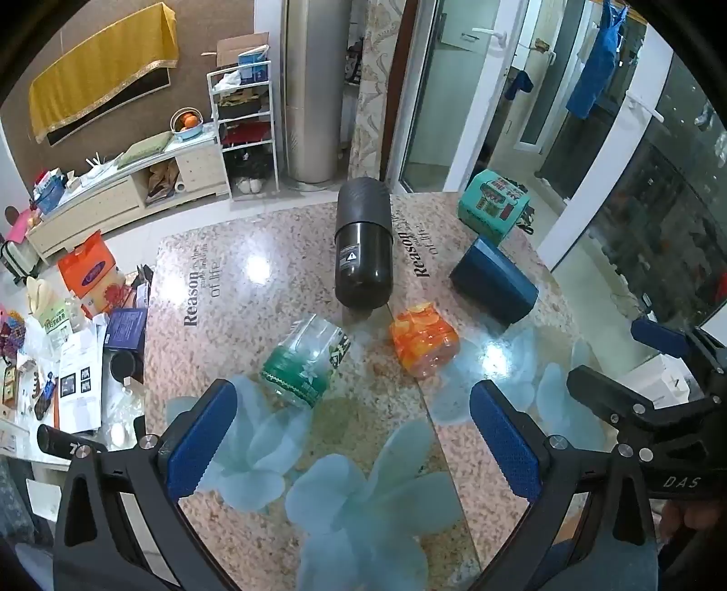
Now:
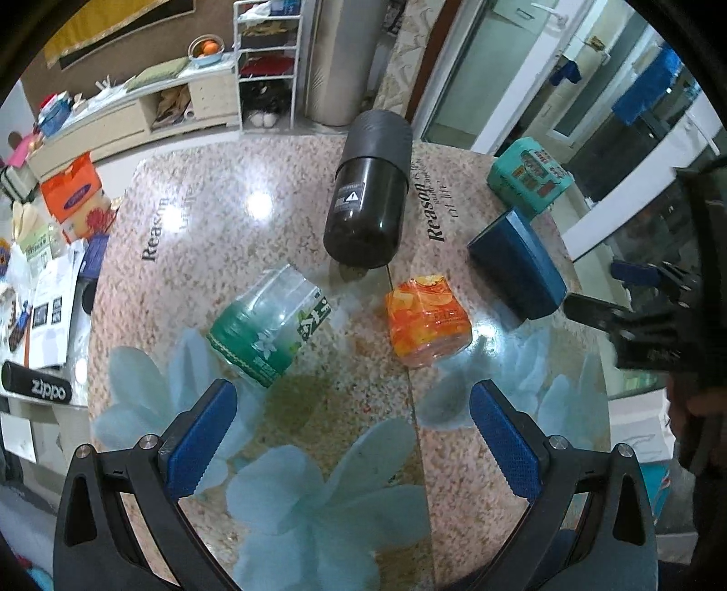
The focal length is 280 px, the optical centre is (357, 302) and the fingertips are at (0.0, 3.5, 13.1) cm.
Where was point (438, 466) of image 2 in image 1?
[457, 453]
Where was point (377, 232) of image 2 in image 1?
[375, 280]
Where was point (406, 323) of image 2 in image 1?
[407, 343]
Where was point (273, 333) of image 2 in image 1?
[313, 364]
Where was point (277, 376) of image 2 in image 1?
[319, 397]
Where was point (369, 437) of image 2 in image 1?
[396, 438]
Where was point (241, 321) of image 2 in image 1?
[287, 358]
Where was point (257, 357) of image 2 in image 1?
[304, 383]
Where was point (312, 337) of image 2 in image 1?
[339, 367]
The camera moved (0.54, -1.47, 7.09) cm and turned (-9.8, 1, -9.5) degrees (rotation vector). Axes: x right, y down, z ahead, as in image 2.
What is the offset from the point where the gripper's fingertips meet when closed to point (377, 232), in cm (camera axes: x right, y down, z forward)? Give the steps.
In image 1: (375, 280)
Lens distortion: small
Without the rotation = (375, 280) rotated by (9.8, -1, 9.5) degrees = (378, 234)
Shift in y = 234 - 232 = 2 px, too small to triangulate
Depth by eye ≈ 21.7 cm
Right of the camera ≈ 1.5 cm
Down from the camera ≈ -5.6 cm
Offset = (right, down, depth) - fingertips = (1.5, -5.6, 21.7) - (0.0, 3.5, 13.1) = (1.5, -9.1, 8.6) cm
Between the fingers? no
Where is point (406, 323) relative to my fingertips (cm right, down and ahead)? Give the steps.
In image 1: (407, 343)
Lens distortion: small
Without the rotation = (407, 343) rotated by (9.8, -1, 9.5) degrees = (398, 302)
Shift in y = 302 - 323 = -21 px
Pixels from centre = 302 - 302 = 0 px
Depth = (focal length * move down - pixels from centre * move ahead) / shift = (280 * (-1.47) - 0 * 7.09) / (-21) = (-411.6 - 0) / (-21) = -411.6 / (-21) = 19.6 cm
Right of the camera = (x - centre x) * depth / focal length = (406 - 357) * 19.6 / 280 = 3.4 cm
Down from the camera = (y - centre y) * depth / focal length = (323 - 302) * 19.6 / 280 = 1.5 cm
Offset = (right, down, depth) - fingertips = (3.4, 1.5, 19.6) - (0.0, 3.5, 13.1) = (3.4, -2.0, 6.5) cm
Between the fingers? no
